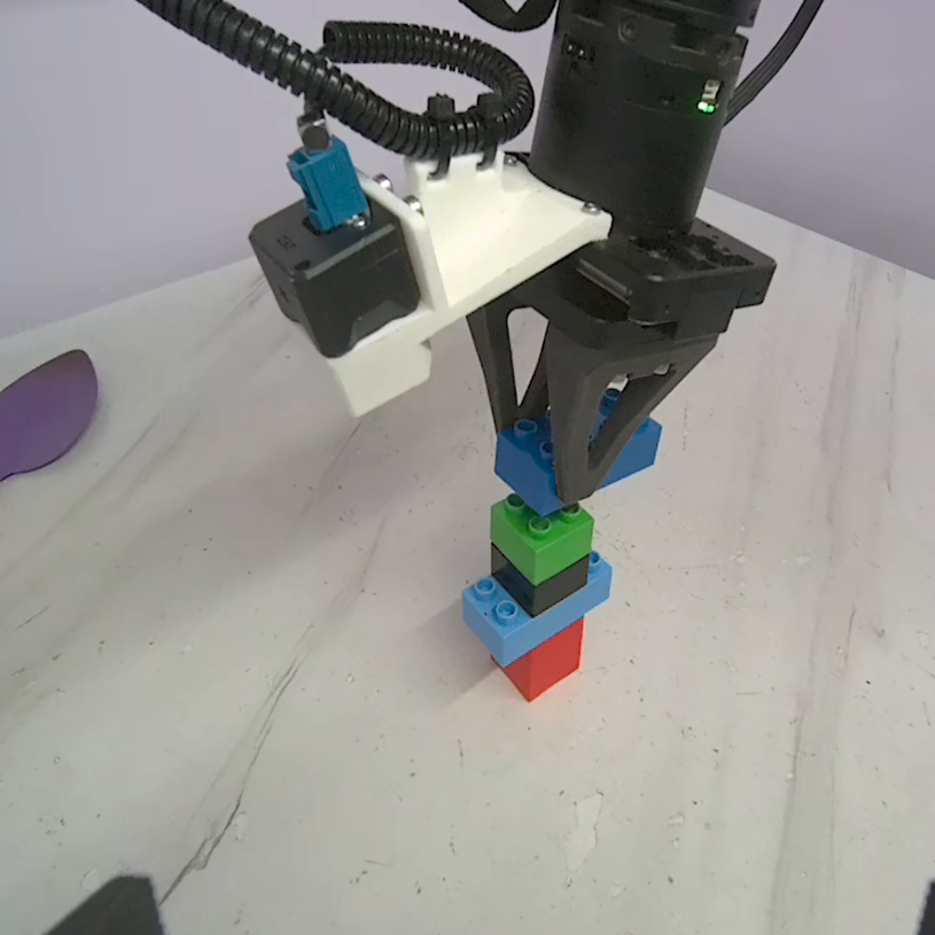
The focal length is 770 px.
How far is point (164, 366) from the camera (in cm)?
55.6
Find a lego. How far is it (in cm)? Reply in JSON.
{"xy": [512, 633], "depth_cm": 33.6}
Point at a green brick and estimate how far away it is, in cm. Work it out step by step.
Location: (542, 543)
Edges: (491, 533), (590, 554)
Apparent size = sqrt((590 - 491)**2 + (554 - 533)**2) = 101 px
Actual size ~ 4.2 cm
Distance = focal length * actual size / apparent size = 770 * 4.2 / 101 = 32.0 cm
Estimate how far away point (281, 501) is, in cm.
46.3
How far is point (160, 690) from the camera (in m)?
0.367
